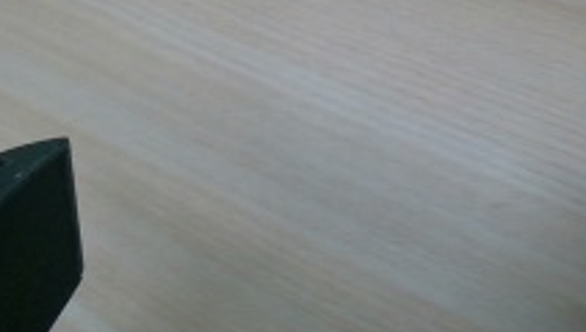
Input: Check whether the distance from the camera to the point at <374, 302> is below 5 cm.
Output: No.
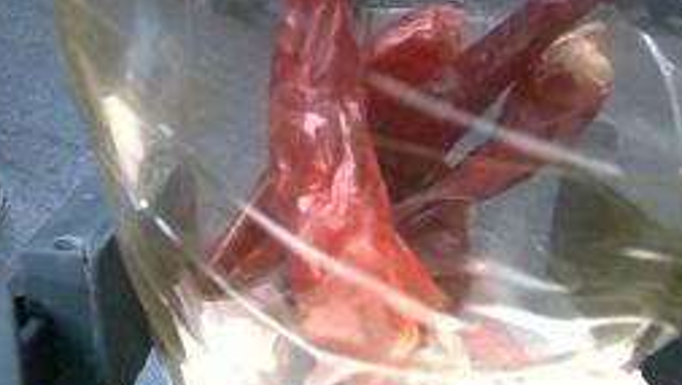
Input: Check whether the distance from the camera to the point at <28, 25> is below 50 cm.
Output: Yes.
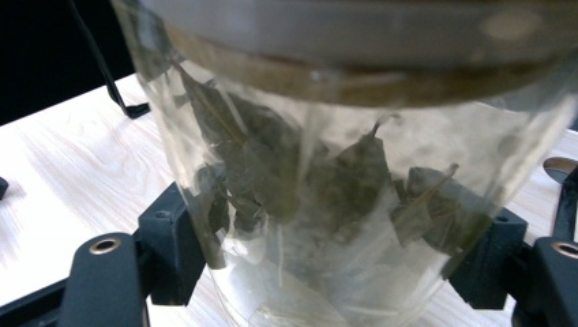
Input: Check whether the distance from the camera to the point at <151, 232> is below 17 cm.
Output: Yes.
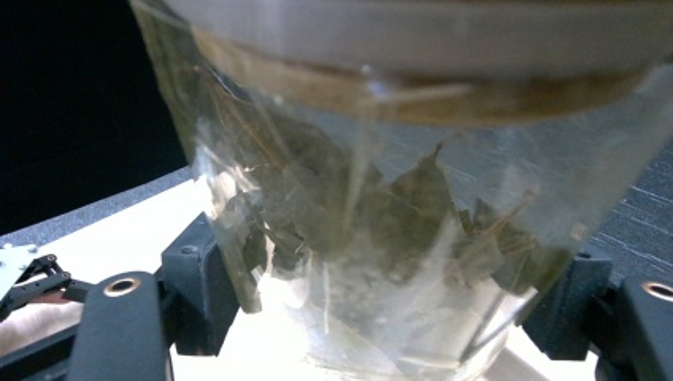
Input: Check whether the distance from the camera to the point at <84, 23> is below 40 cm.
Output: No.
